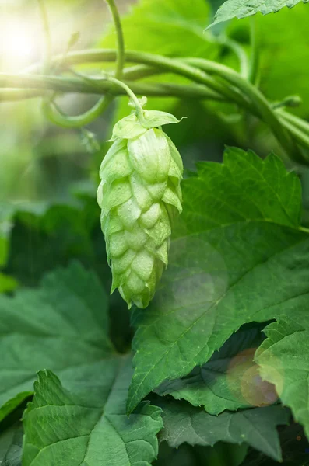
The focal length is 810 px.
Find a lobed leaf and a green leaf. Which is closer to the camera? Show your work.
Lobed leaf: pixel (89, 421), depth ≈ 24.6 cm
Green leaf: pixel (224, 426), depth ≈ 21.6 cm
Compare the depths: 21.6 < 24.6
Closer: green leaf
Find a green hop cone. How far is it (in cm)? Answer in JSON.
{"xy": [139, 203], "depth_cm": 21.8}
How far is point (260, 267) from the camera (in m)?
0.257
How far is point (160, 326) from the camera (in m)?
0.239
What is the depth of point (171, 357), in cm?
23.0
